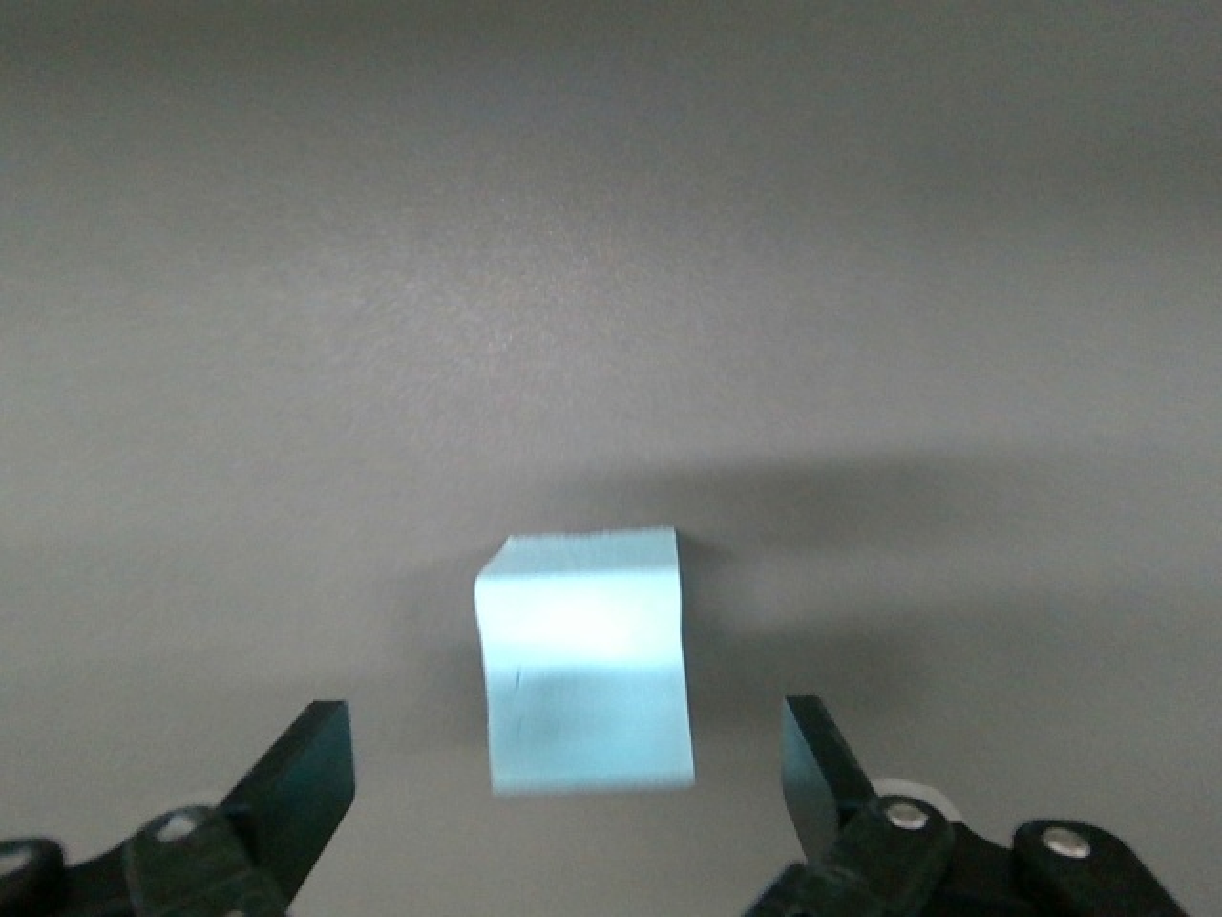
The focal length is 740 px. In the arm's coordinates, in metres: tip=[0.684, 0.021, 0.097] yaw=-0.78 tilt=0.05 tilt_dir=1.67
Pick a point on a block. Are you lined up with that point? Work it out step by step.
Block: pixel (585, 660)
Spot straight below the gripper: (585, 684)
Error right in the image ≈ 0.000 m
Error up in the image ≈ 0.006 m
Image right, in the arm's axes = (cos(yaw), sin(yaw)) = (cos(-0.78), sin(-0.78)) = (0.711, -0.703)
Image up, in the arm's axes = (-sin(yaw), cos(yaw)) = (0.703, 0.711)
Move = error right * image right + error up * image up = 0.000 * (0.711, -0.703) + 0.006 * (0.703, 0.711) = (0.004, 0.004) m
Goal = tip + move = (0.684, 0.021) + (0.004, 0.004) = (0.688, 0.025) m
Distance to move = sqrt(0.004^2 + 0.004^2) = 0.006 m
Lined up (within 0.02 m)? 0.006 < 0.02, so yes
